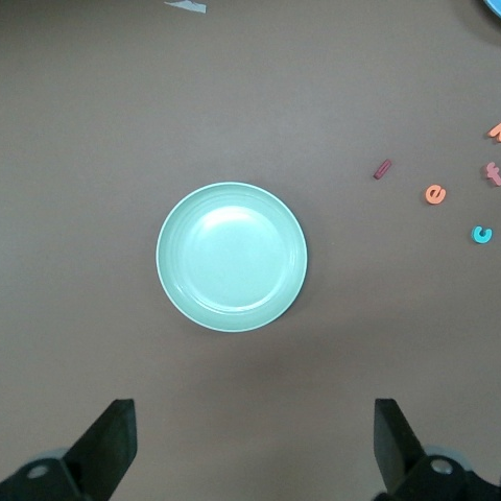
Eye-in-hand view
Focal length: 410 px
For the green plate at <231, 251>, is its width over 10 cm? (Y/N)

Y

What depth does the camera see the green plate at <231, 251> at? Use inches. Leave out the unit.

21.5

